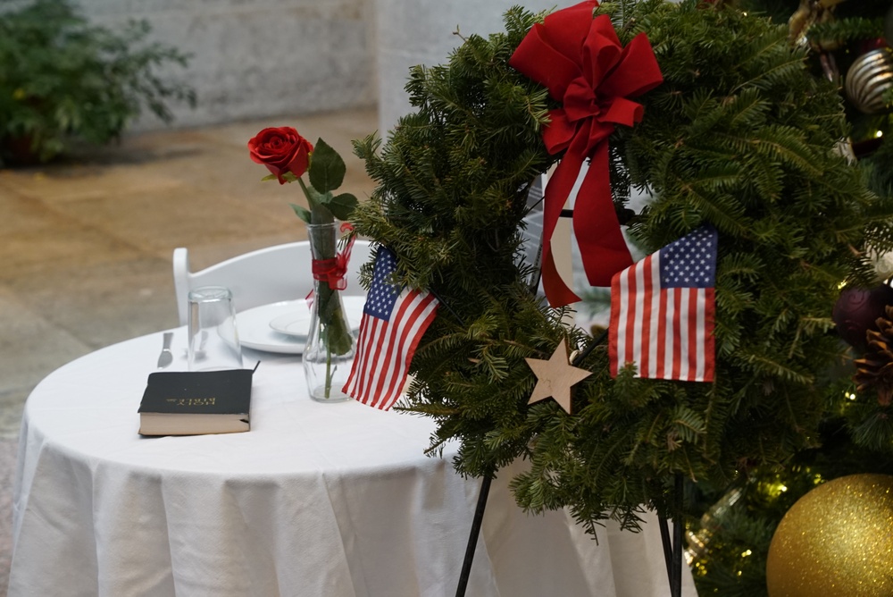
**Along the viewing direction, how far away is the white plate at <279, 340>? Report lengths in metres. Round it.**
2.2 m.

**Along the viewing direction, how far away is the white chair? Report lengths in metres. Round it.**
2.5 m.

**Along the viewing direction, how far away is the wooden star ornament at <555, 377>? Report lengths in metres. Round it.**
1.6 m.

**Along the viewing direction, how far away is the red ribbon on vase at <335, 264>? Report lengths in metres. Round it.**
2.0 m.

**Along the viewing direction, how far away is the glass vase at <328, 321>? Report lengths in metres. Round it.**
2.0 m.

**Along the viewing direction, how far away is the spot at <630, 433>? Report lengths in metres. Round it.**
1.6 m.

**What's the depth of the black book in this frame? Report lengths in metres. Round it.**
1.9 m.

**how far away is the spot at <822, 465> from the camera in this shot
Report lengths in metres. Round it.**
2.2 m.

